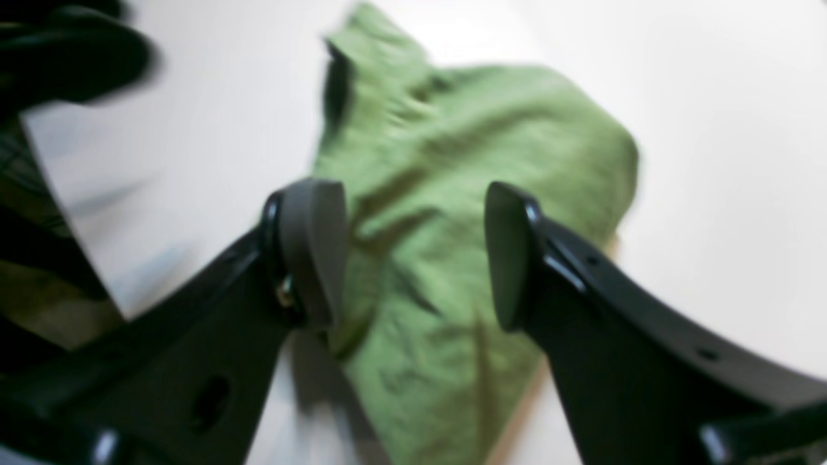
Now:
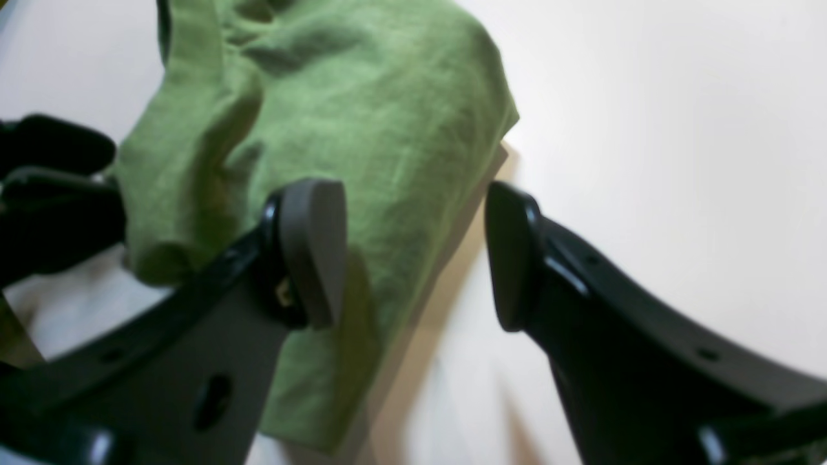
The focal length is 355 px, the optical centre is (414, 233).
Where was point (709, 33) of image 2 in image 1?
[815, 145]
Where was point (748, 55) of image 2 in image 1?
out of view
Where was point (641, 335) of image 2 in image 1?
on the gripper
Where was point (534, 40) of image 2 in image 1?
[643, 127]
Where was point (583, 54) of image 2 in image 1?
[690, 147]
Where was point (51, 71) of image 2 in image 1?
[189, 85]
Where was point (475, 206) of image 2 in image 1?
hidden
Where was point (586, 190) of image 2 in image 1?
[686, 280]
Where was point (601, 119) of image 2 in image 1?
[705, 212]
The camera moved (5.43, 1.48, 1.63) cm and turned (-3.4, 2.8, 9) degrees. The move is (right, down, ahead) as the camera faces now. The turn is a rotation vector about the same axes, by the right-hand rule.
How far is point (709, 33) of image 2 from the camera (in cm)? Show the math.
In image 1: (815, 145)
Lens distortion: too large to triangulate
Depth ≈ 22.0 cm
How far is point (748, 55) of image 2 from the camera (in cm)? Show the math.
In image 1: out of view, so can't triangulate
Depth ≈ 21.3 cm
